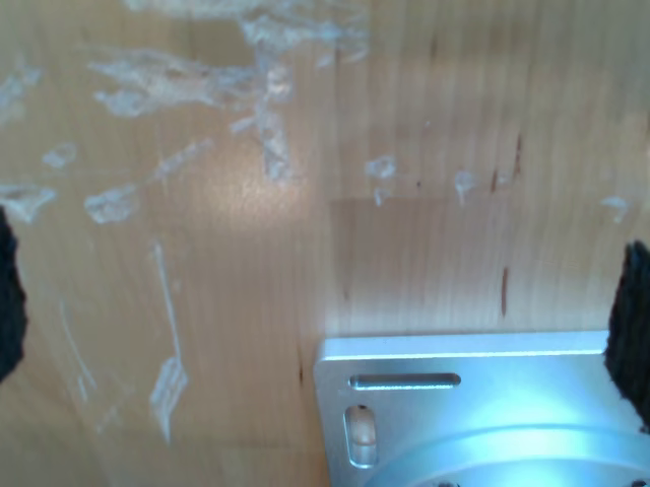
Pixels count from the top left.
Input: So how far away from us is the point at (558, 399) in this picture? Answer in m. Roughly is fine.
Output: 0.17
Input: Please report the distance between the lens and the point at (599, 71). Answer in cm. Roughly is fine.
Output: 13
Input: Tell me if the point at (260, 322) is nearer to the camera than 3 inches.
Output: No.
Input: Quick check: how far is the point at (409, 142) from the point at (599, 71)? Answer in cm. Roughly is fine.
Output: 4
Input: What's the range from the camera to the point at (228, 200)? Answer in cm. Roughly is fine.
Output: 15
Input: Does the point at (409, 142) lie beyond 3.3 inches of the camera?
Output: Yes.
